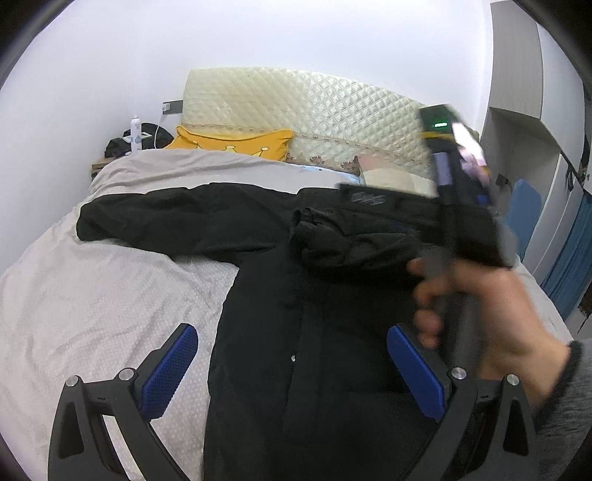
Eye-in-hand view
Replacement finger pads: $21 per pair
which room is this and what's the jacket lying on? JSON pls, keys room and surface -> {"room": "bedroom", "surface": "bed"}
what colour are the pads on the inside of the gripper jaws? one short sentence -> The pads are dark blue.
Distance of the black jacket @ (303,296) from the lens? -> Approx. 27.9 centimetres
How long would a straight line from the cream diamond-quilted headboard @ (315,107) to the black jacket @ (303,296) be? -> Approx. 104.3 centimetres
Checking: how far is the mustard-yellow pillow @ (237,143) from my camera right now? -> Approx. 92.7 centimetres
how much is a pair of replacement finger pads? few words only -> $21 per pair
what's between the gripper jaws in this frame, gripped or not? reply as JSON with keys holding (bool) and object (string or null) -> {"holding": false, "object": null}
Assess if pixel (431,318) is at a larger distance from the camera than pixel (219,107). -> No
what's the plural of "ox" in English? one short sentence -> The plural of "ox" is "oxen".
